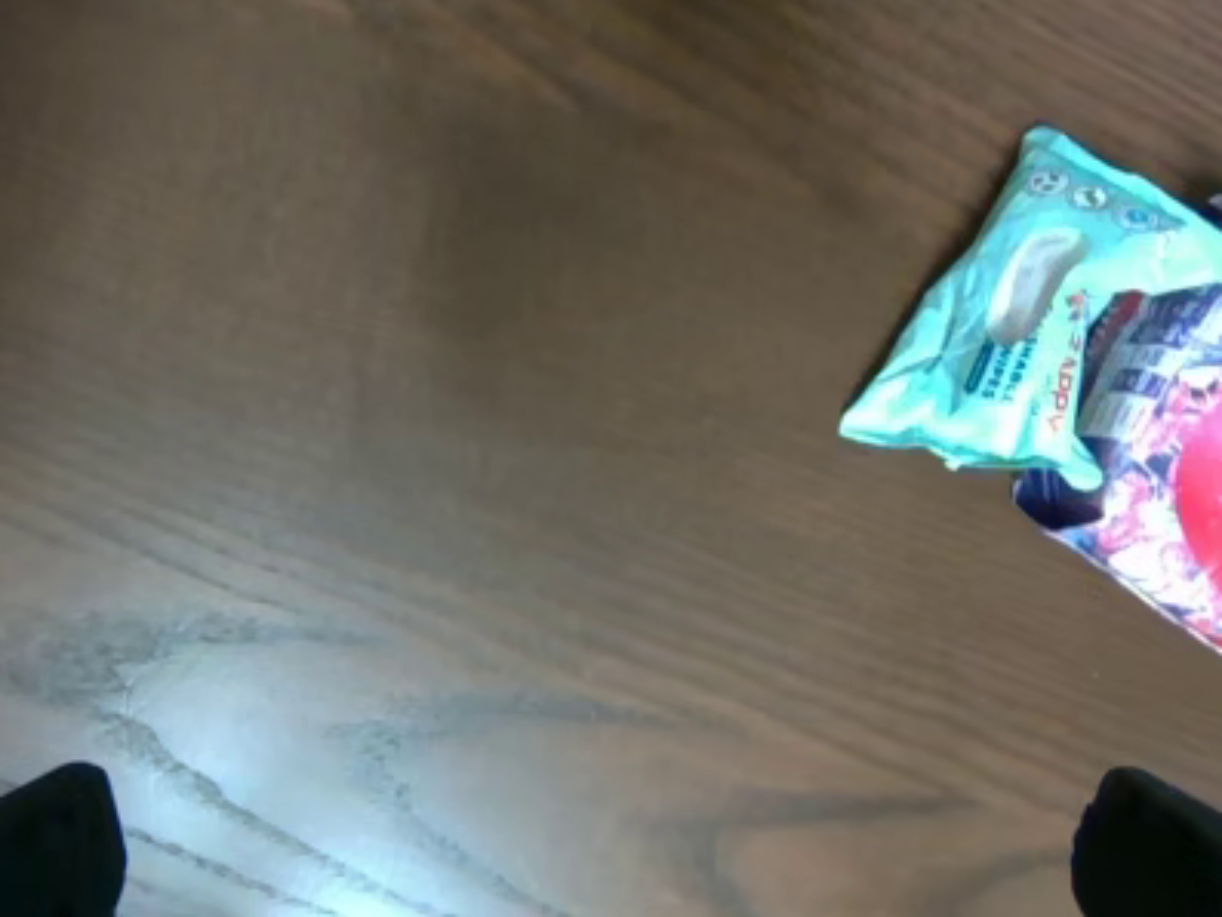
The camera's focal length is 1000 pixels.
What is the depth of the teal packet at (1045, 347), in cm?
31.6
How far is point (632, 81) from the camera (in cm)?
32.8
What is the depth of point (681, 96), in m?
0.331
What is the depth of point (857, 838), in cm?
35.1
